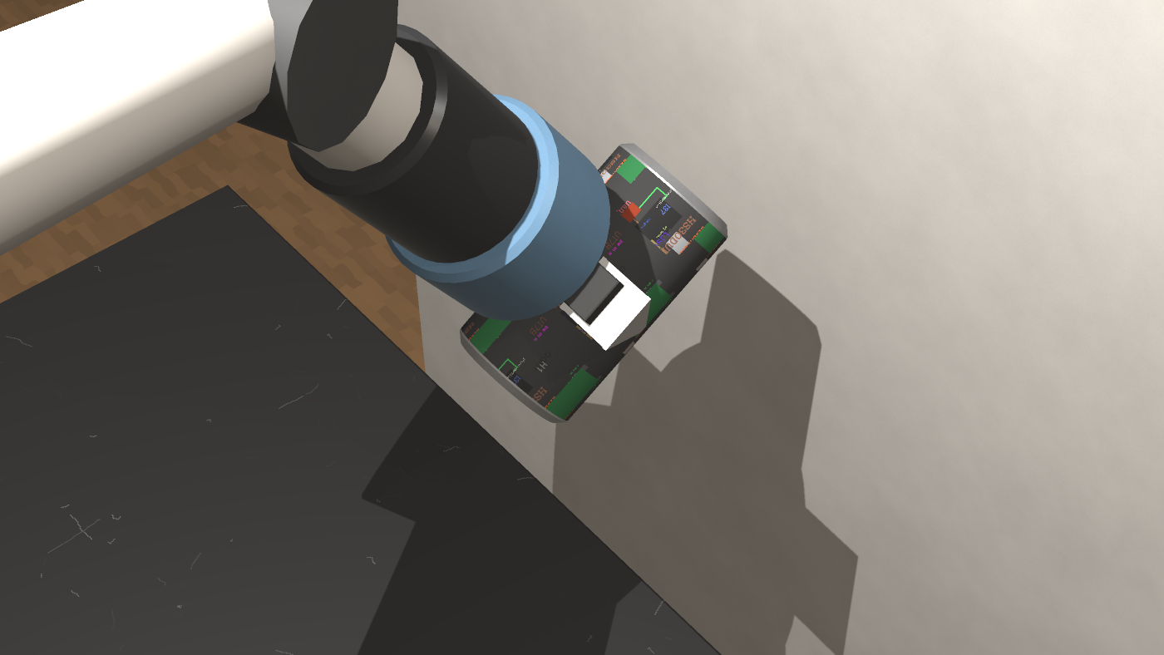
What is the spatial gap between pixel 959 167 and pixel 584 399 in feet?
0.66

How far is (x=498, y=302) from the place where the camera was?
0.77m

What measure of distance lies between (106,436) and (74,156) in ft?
1.87

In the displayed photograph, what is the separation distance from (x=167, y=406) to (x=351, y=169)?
402 mm

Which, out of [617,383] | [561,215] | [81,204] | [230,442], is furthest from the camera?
[617,383]

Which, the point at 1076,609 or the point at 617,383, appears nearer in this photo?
the point at 1076,609

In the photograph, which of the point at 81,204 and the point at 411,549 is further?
the point at 411,549

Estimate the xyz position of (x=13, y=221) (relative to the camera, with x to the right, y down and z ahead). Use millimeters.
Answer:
(-141, -26, 460)

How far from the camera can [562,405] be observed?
0.84m

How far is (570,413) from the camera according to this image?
2.808 ft

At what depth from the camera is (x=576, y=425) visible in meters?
1.27

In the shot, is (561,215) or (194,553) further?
(194,553)

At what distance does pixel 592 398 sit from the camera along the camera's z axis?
123.1 cm

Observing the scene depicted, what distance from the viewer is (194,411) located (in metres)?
1.04

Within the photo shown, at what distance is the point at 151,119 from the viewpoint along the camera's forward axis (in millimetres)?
517

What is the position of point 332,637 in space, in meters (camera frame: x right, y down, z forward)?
(-0.126, 0.157, 0.934)

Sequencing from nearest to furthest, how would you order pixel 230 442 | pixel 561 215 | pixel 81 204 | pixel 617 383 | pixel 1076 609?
pixel 81 204, pixel 561 215, pixel 1076 609, pixel 230 442, pixel 617 383

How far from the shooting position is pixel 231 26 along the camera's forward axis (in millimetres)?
565

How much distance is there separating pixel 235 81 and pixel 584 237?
9.09 inches

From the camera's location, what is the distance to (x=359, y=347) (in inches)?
42.06

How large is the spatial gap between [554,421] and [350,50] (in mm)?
280

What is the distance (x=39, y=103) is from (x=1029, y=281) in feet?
1.60

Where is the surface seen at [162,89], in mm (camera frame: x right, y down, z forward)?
(-118, -67, 522)
